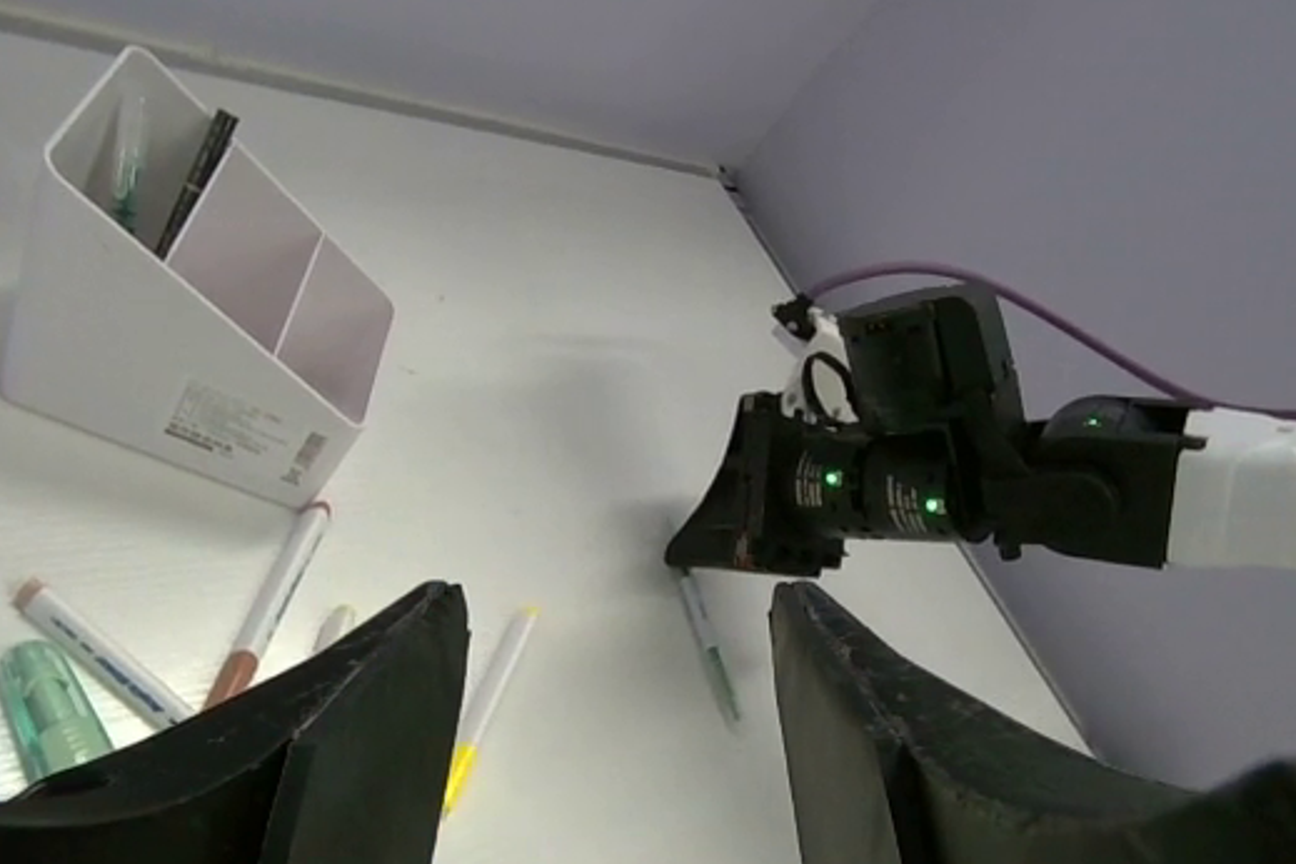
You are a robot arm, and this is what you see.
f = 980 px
Q: Compare the depth of the pale yellow-tipped marker at (488, 690) and the white pen at (38, 603); which is closer to the camera?
A: the white pen
Q: Can you estimate how wide the white divided container at (228, 363) actually is?
A: 16.6cm
Q: Find the distance between the white divided container at (228, 363) and the white pen at (38, 603).
A: 11.8cm
Q: Tell me how far into the scene the green pen at (51, 715) sits, measured from the camera.
A: 35.3cm
